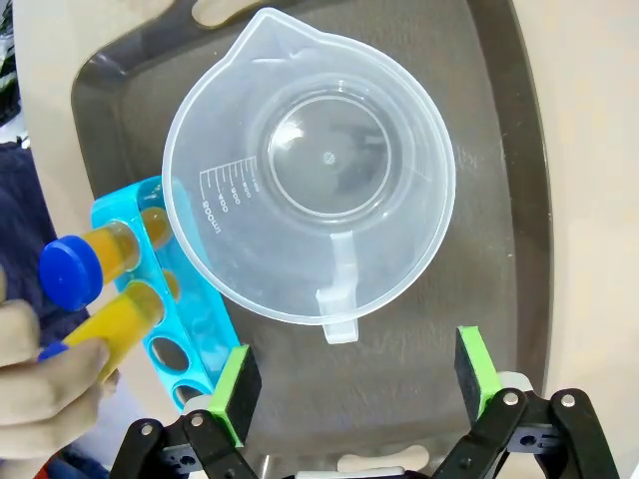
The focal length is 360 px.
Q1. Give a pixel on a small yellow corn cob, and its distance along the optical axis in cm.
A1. I can't find the small yellow corn cob in this picture.

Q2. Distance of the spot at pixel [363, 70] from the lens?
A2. Roughly 11.2 centimeters.

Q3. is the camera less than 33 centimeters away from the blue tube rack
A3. Yep.

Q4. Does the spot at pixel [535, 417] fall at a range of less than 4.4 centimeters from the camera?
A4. Nope.

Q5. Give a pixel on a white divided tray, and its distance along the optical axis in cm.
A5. This image doesn't seem to have a white divided tray in it.

